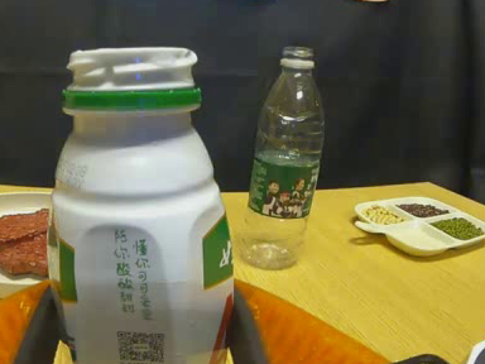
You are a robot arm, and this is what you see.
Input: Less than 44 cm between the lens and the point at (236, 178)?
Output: No.
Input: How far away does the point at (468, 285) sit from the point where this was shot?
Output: Somewhere near 37.0 cm.
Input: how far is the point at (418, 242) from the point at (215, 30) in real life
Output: approx 51.2 cm
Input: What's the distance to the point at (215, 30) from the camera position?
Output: Close to 68.1 cm.
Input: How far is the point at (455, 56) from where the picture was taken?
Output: Close to 82.2 cm.
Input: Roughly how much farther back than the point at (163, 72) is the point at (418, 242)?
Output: My estimate is 35.9 cm.
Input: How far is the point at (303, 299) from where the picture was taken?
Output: 34.5 cm, roughly.
